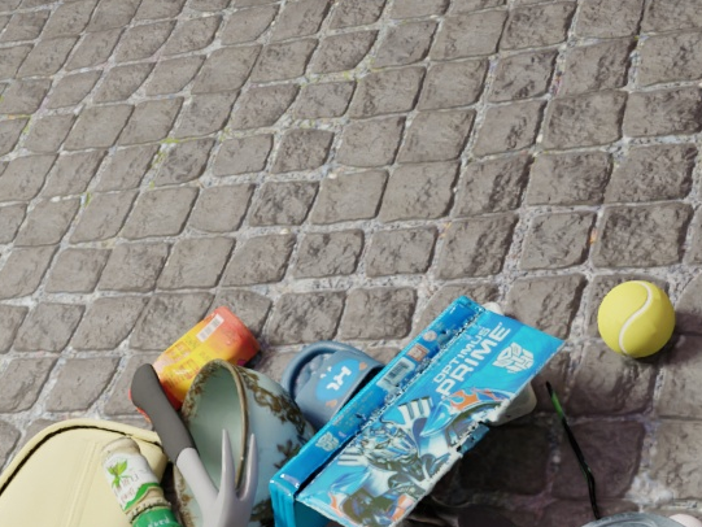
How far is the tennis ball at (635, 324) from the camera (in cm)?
102.1
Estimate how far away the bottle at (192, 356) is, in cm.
119.0
